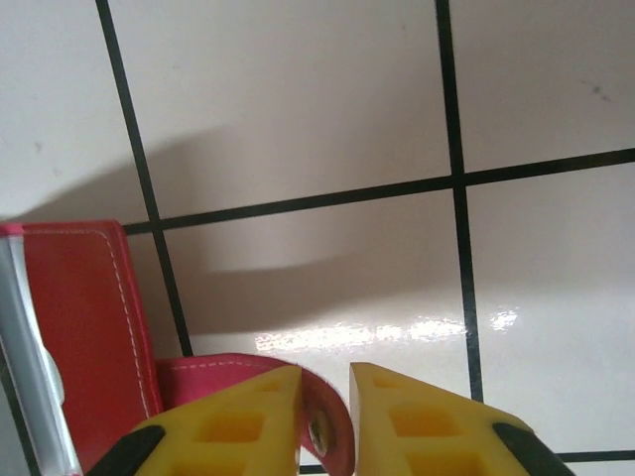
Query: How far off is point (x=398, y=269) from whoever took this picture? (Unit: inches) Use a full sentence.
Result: Along the camera's viewing axis, point (x=398, y=269) is 5.0 inches out.
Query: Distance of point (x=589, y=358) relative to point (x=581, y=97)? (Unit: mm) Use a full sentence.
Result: The straight-line distance between point (x=581, y=97) and point (x=589, y=358) is 81 millimetres.
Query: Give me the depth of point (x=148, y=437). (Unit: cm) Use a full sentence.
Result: Measured from the camera, point (x=148, y=437) is 6.1 centimetres away.
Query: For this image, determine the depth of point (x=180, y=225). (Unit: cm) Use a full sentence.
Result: Point (x=180, y=225) has a depth from the camera of 13.2 centimetres.
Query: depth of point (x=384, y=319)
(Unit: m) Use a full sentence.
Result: From the viewpoint of this photo, point (x=384, y=319) is 0.131 metres away.
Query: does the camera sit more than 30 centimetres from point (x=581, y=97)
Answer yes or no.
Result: No.
